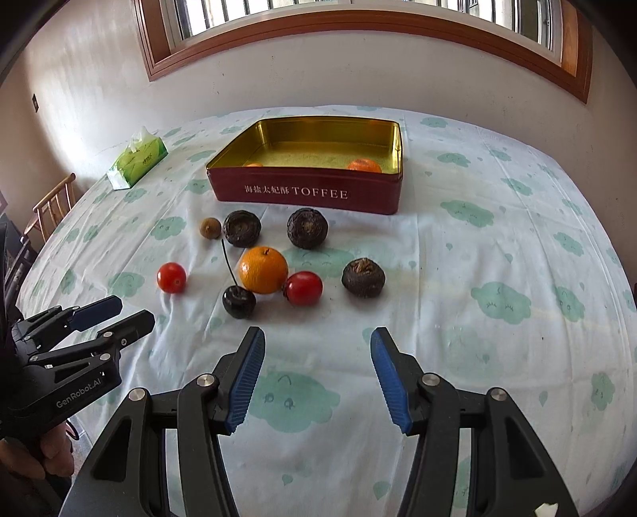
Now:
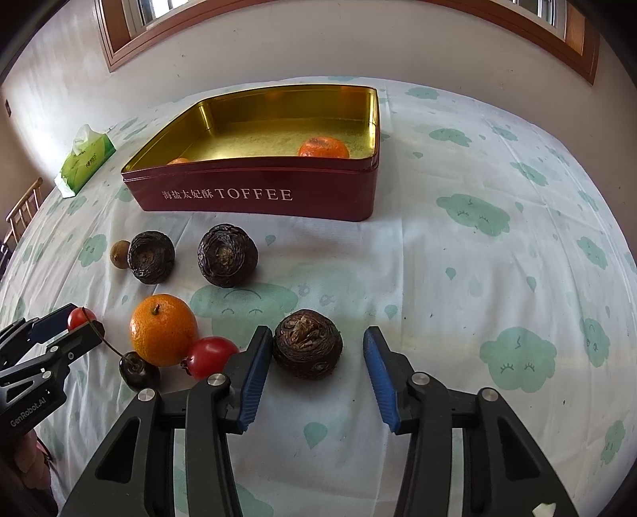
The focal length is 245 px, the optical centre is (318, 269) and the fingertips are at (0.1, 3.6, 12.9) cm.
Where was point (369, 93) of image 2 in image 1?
[393, 126]
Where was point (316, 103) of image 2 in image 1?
[353, 132]
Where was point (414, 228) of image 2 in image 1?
[425, 220]
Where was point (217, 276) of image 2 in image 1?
[302, 240]
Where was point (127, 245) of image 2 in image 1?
[216, 220]
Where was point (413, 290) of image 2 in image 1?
[425, 254]
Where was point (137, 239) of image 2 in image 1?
[233, 214]
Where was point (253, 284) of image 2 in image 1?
[323, 248]
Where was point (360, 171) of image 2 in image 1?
[391, 181]
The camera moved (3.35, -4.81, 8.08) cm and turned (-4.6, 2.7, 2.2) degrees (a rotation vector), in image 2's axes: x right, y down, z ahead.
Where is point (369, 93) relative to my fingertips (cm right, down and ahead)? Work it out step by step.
Match in image 1: (393, 126)
Lens distortion: too large to triangulate
Estimated depth ≈ 22.1 cm
Right of the camera ≈ 5.8 cm
Down from the camera ≈ -20.1 cm
Offset = (right, down, depth) − fingertips = (5.8, -20.1, 22.1) − (0.1, 3.6, 12.9) = (5.7, -23.7, 9.2) cm
Between the fingers? no
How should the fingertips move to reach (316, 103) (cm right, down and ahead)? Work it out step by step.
Match in image 1: (353, 132)
Lens distortion: too large to triangulate
Estimated depth ≈ 25.0 cm
Right of the camera ≈ -0.2 cm
Down from the camera ≈ -20.3 cm
Offset = (right, down, depth) − fingertips = (-0.2, -20.3, 25.0) − (0.1, 3.6, 12.9) = (-0.3, -23.9, 12.1) cm
Between the fingers? no
